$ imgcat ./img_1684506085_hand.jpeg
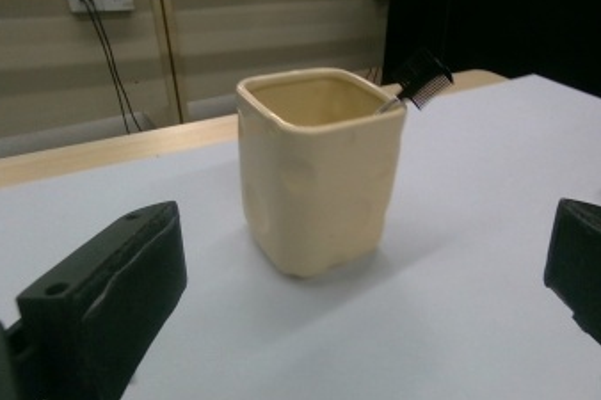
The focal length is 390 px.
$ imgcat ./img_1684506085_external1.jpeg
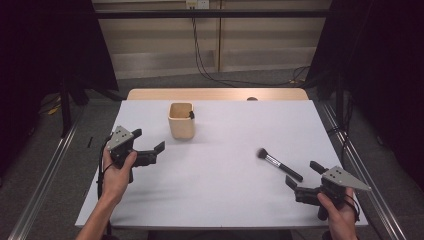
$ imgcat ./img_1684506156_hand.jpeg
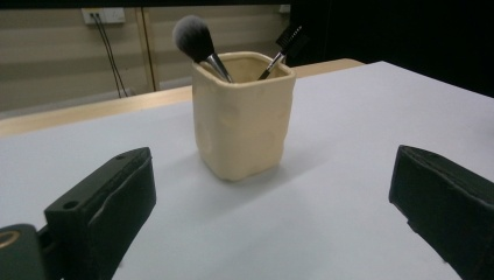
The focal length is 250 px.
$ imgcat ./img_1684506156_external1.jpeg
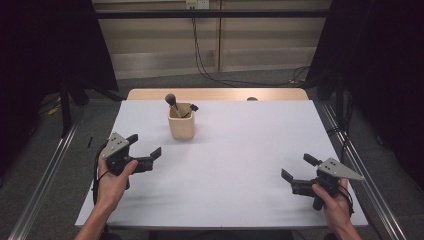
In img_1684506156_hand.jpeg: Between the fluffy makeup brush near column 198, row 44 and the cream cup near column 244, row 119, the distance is 7.8 cm.
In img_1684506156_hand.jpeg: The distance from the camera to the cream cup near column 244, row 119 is 21.7 cm.
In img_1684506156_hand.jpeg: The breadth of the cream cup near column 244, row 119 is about 9.5 cm.
